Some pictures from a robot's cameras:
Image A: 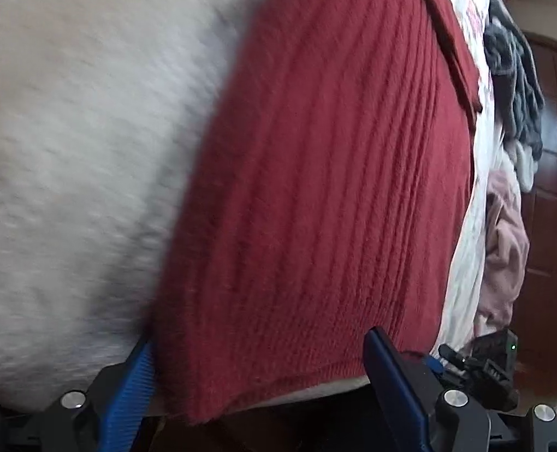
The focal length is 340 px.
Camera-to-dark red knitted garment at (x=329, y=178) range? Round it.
15 centimeters.
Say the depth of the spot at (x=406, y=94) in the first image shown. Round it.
22 centimeters.
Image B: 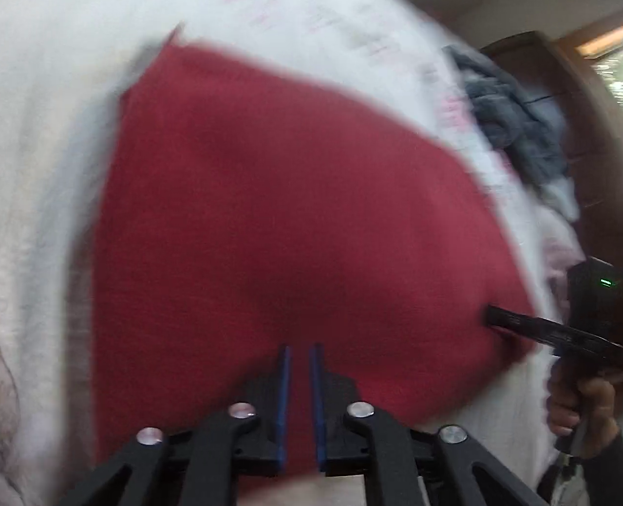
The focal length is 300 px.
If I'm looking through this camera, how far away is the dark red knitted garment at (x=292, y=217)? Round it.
16 centimeters.
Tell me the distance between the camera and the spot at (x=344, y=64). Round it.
35 centimeters.
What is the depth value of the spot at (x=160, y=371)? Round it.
9 centimeters.
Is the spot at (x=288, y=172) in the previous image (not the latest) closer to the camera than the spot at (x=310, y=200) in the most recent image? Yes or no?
Yes.
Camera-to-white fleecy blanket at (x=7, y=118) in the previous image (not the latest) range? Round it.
5 centimeters.
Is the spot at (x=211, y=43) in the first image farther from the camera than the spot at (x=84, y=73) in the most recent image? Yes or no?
No.
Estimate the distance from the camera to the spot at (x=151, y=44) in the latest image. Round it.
18 centimeters.
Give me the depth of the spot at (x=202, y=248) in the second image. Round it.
12 centimeters.
